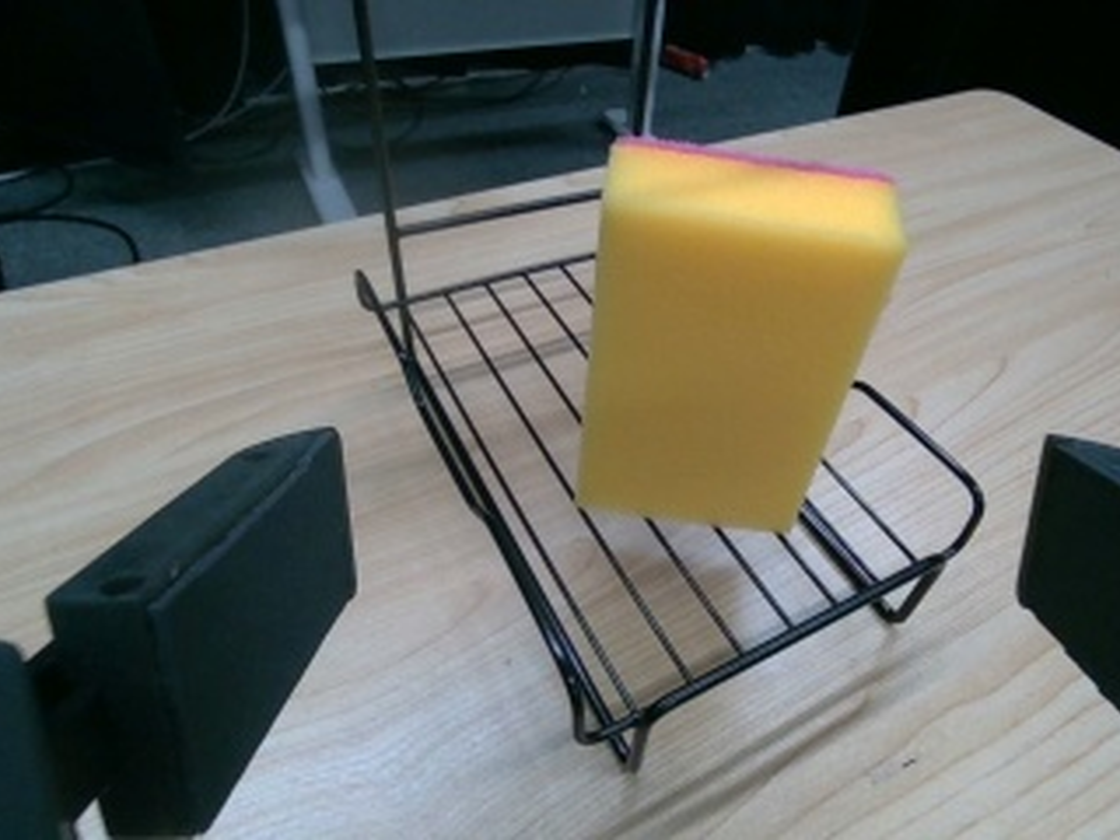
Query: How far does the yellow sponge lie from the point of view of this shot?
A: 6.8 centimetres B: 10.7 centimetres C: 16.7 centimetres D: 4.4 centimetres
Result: C: 16.7 centimetres
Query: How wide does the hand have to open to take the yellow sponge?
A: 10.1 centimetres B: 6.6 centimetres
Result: B: 6.6 centimetres
